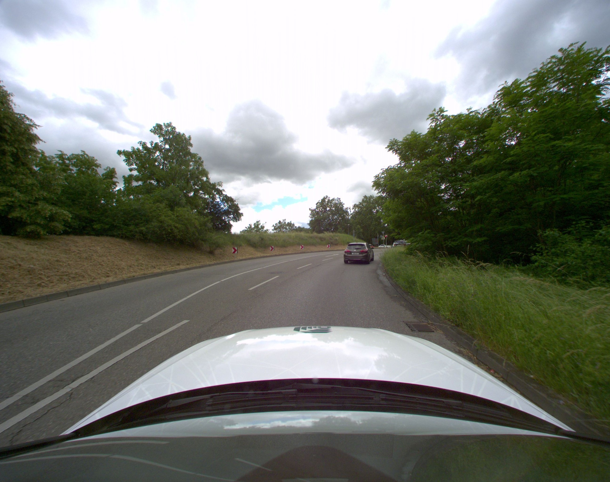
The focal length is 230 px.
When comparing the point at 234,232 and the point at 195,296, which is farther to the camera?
the point at 234,232

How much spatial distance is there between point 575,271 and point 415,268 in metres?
2.90

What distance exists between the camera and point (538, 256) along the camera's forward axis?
203 inches

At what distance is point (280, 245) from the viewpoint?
104 feet

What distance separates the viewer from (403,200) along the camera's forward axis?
943cm

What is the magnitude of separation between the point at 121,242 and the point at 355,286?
44.2ft

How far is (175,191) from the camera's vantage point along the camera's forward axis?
17.3m

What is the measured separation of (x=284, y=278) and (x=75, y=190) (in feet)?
40.7

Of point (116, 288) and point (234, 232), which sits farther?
point (234, 232)

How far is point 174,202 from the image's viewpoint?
56.4 ft

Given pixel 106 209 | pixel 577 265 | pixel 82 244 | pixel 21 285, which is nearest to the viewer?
pixel 577 265

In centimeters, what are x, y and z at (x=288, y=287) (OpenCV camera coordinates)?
(-70, 158, 769)

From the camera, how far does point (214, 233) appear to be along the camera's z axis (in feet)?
73.0

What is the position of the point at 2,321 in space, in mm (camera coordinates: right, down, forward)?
(-5994, 1584, 4457)

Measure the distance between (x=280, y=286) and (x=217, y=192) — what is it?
69.5 feet

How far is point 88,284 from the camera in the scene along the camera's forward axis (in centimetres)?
736

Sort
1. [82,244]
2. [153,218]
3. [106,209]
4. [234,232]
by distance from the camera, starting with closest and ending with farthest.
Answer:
1. [82,244]
2. [106,209]
3. [153,218]
4. [234,232]

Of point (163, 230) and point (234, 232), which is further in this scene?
point (234, 232)

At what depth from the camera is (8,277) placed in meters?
6.92

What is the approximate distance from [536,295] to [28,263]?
14035 millimetres

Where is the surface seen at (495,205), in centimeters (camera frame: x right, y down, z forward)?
(758, -136, 928)

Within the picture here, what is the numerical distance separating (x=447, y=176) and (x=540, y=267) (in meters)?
4.69

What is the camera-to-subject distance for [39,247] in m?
8.86
